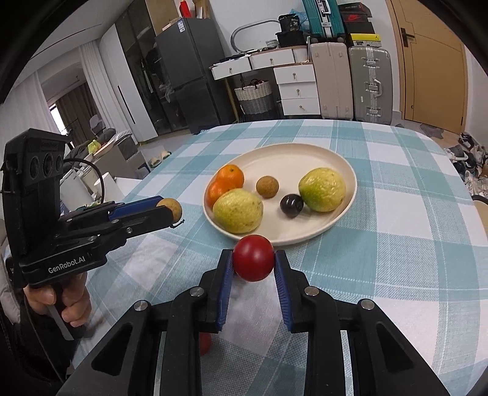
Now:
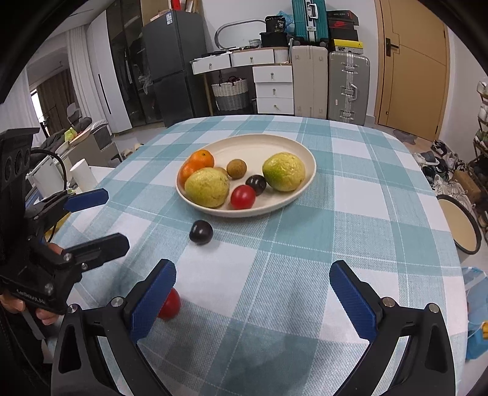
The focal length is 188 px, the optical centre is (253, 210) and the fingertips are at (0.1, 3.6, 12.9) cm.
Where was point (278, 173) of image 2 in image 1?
[318, 194]
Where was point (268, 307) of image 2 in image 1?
[304, 346]
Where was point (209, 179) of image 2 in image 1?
[240, 204]
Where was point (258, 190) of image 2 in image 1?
[294, 211]
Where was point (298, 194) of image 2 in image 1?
[340, 216]
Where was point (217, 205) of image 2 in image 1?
[249, 230]
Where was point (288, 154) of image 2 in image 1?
[327, 169]
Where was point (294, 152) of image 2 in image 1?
[331, 164]
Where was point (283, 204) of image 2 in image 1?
[323, 230]
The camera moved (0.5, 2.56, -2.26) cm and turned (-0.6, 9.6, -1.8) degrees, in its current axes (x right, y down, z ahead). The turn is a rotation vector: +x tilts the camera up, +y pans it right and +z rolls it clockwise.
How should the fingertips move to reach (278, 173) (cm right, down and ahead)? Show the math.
Match in image 1: (318, 194)
Lens distortion: small
With the camera's turn undone = (318, 194) rotated by (0.6, -9.6, 1.8) degrees = (285, 194)
Shift in y = 194 - 173 = 21 px
Pixels from centre = 194 - 210 = -16 px
Depth = (focal length * move down - pixels from centre * move ahead) / shift = (188 * 2.56 - (-16) * (-2.26)) / 21 = (481.28 - 36.16) / 21 = 445.12 / 21 = 21.2 cm
Right of the camera ~ 3.0 cm
Down from the camera ~ -4.2 cm
From the fingertips = (right, down, depth) - fingertips = (3.0, -4.2, 21.2) - (0.1, 3.6, 12.9) = (2.9, -7.8, 8.3) cm
Is that point where the fingertips would close? no
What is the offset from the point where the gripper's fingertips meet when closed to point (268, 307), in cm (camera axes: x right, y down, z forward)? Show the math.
Match in image 1: (304, 346)
Lens distortion: too large to triangulate
Depth ~ 14.7 cm
Right of the camera ~ 1.3 cm
Down from the camera ~ 8.4 cm
From the fingertips = (right, down, depth) - fingertips = (1.3, 8.4, 14.7) - (0.1, 3.6, 12.9) = (1.2, 4.8, 1.8) cm
Is that point where the fingertips would close? no
